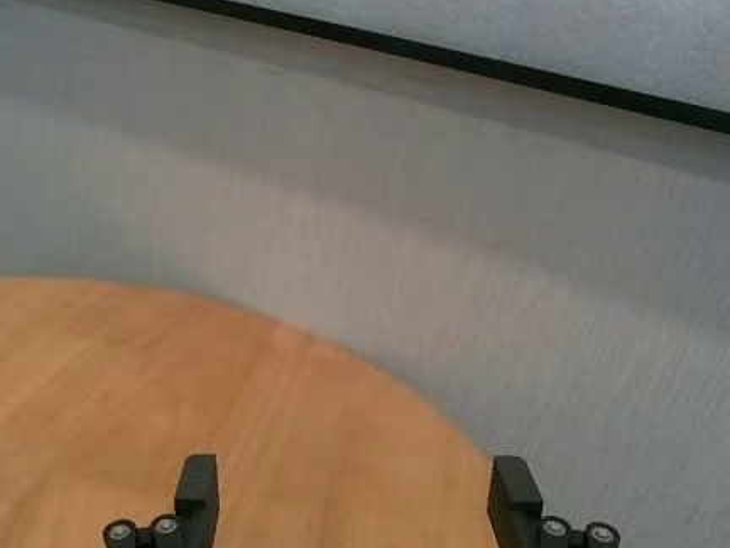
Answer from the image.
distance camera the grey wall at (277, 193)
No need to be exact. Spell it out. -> Twenty-two inches.
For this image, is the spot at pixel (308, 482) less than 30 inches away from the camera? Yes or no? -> Yes.
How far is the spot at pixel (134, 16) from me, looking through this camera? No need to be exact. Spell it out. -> Twenty-two inches.
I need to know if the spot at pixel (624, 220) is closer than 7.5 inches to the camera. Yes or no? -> No.
